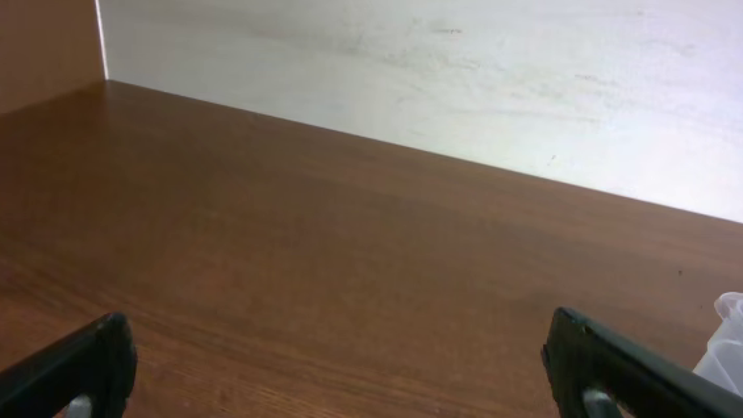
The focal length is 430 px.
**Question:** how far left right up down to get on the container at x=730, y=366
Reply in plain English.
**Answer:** 218 millimeters to the right and 126 millimeters down to line up with the container.

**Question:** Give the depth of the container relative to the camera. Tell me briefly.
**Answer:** Estimated at 239 millimeters.

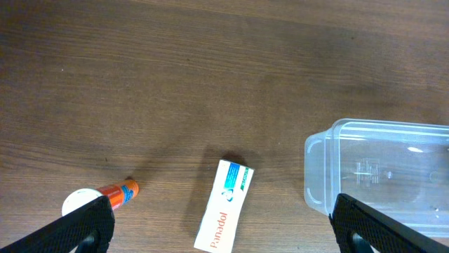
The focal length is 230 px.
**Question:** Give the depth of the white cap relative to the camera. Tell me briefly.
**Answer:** Estimated at 191 millimeters.

